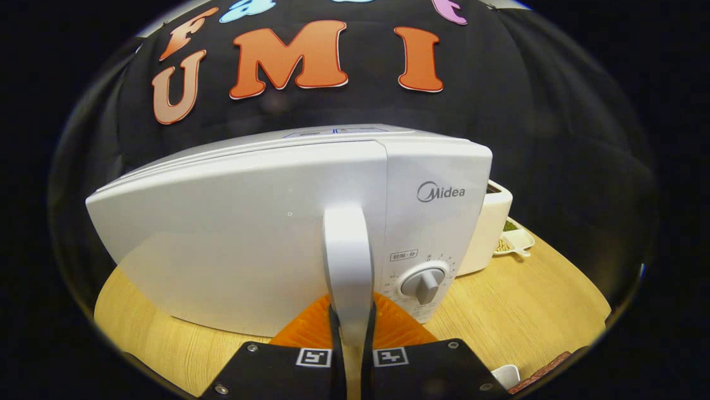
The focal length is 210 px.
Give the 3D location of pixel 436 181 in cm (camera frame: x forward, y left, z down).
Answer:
(10.8, -4.4, -1.2)

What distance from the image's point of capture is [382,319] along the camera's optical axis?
3.85 inches

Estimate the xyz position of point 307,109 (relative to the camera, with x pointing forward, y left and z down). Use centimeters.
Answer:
(52.3, 13.0, -29.3)

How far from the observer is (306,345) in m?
0.073

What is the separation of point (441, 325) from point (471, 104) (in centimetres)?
70.3

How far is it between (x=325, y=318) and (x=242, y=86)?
2.172ft

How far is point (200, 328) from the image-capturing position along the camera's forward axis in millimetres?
175

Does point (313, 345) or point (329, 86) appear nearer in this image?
point (313, 345)

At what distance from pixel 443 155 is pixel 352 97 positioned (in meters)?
0.519

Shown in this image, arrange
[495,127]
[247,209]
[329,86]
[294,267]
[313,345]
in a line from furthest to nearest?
[495,127] > [329,86] > [294,267] > [247,209] > [313,345]

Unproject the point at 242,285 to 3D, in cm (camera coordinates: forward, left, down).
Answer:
(12.9, 8.5, 7.3)

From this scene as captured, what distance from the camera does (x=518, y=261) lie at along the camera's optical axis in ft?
0.914

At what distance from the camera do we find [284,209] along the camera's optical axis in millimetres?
104

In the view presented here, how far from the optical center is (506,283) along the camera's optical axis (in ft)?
0.793

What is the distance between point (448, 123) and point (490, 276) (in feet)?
1.730

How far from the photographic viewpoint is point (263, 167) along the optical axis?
0.306 ft

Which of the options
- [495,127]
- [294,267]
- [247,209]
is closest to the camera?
[247,209]

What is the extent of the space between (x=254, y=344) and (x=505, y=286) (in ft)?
1.123

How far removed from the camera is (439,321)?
0.683ft

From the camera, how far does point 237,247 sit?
0.113 metres

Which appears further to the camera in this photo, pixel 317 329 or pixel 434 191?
pixel 434 191

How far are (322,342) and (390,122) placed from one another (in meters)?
0.604

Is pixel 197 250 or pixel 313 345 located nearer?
pixel 313 345
